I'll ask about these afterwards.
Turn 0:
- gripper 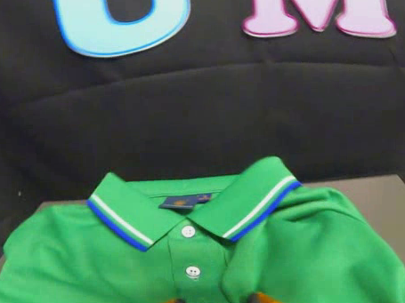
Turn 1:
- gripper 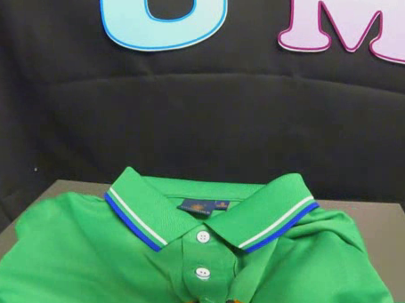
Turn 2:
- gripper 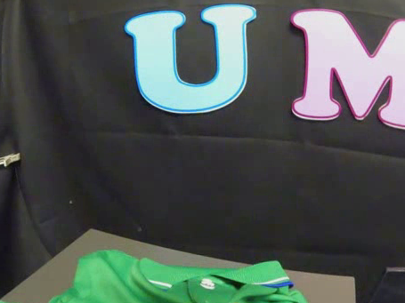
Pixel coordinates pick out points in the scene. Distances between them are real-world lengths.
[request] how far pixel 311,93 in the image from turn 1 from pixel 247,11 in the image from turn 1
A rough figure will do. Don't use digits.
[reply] Twenty-six centimetres
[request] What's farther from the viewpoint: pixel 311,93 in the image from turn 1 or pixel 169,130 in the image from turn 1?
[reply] Pixel 169,130 in the image from turn 1
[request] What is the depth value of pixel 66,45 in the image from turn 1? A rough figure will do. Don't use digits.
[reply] Sixty-six centimetres
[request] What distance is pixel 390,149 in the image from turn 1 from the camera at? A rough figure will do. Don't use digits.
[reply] Sixty-five centimetres
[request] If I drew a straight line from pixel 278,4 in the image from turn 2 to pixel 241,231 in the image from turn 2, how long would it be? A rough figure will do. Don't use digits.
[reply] Seventy-two centimetres
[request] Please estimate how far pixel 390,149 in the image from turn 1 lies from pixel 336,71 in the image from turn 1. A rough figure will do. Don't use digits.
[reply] Twenty-eight centimetres
